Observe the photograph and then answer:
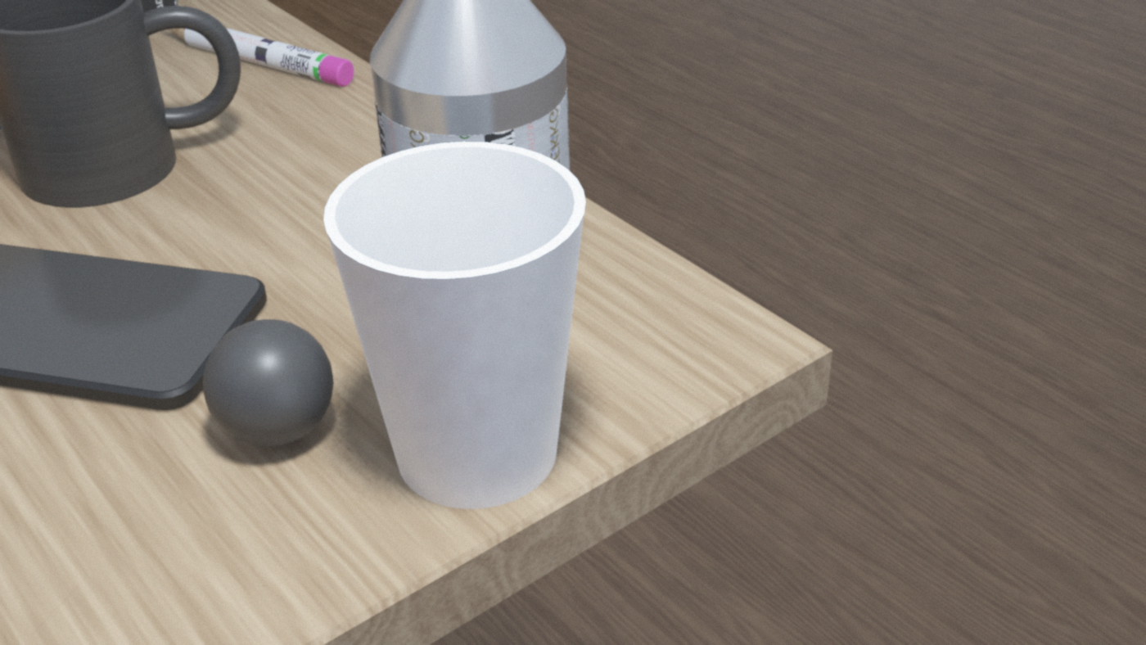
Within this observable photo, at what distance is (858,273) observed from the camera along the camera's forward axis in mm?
1994

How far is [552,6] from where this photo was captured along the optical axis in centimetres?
283.5

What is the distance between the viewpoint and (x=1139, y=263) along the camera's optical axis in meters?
1.998

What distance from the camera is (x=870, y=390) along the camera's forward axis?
1.773 meters

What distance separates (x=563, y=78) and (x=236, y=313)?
15.4cm

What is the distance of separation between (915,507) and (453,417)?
1293 millimetres

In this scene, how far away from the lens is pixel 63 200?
580 millimetres

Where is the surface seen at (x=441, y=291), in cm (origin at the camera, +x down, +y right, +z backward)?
(-0.8, -3.6, -36.1)

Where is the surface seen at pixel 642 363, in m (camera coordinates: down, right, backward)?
(0.015, 0.026, -0.483)

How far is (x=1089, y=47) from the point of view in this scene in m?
2.607

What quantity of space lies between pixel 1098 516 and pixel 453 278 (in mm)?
1403

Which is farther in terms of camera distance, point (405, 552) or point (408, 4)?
point (408, 4)

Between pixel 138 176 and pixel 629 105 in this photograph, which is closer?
pixel 138 176

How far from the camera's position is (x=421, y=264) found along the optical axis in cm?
43.2

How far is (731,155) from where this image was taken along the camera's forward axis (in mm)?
2296

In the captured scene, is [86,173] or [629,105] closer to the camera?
[86,173]

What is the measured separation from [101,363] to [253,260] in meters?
0.087
